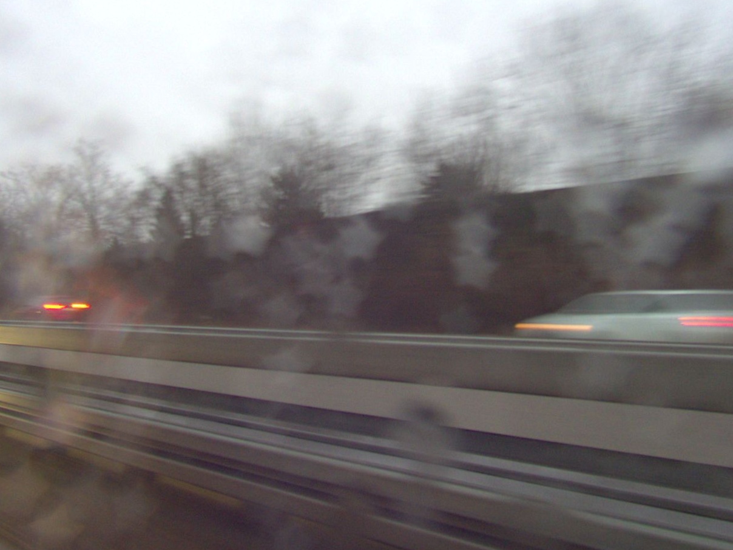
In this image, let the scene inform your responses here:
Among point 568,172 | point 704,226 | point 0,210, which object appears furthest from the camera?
point 0,210

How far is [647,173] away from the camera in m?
18.6

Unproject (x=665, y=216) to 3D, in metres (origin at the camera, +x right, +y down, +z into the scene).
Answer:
(10.18, -1.92, 21.67)

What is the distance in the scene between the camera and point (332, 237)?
26.7m

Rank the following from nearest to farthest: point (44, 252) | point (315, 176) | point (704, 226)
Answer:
point (704, 226), point (315, 176), point (44, 252)

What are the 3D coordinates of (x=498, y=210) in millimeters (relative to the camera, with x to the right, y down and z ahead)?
(4972, -2391, 23655)

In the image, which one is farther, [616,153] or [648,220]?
[616,153]

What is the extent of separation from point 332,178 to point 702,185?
46.4 feet

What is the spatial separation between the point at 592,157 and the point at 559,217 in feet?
9.57

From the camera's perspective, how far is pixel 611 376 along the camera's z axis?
220cm

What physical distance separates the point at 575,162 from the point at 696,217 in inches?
205

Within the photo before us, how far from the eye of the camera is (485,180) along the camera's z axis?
26843 millimetres

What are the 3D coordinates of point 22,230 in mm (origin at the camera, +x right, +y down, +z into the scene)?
(-30668, -3801, 51768)

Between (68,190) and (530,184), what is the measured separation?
33.5 meters

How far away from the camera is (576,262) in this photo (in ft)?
61.1

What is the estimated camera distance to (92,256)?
3980 cm

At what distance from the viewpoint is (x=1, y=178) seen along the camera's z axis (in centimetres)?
4907

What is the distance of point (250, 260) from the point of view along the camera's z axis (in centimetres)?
3215

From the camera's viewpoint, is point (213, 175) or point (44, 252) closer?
point (213, 175)

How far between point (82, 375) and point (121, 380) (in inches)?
57.0

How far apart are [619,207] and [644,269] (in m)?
2.76

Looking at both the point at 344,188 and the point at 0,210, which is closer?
the point at 344,188

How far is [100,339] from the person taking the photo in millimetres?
4217
